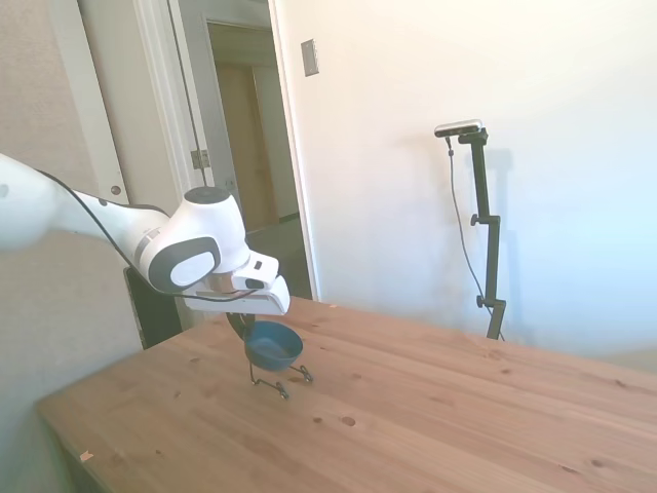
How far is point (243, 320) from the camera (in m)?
0.788
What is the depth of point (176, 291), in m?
0.607
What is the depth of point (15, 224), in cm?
42.3
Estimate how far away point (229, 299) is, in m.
0.746
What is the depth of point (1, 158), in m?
0.422
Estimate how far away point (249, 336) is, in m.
0.815
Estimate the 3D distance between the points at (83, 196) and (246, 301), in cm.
31.0
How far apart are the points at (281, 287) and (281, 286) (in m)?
0.002
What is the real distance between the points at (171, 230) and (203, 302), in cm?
21.2
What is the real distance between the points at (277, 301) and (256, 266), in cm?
7.5
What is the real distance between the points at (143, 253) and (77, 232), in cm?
9.9
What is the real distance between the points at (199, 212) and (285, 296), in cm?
22.7
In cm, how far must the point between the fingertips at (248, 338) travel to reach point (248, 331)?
3.9
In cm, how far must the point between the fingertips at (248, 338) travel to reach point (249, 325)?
5.8
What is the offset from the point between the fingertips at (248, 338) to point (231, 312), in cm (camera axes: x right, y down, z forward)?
-2.2, -6.3, -5.8
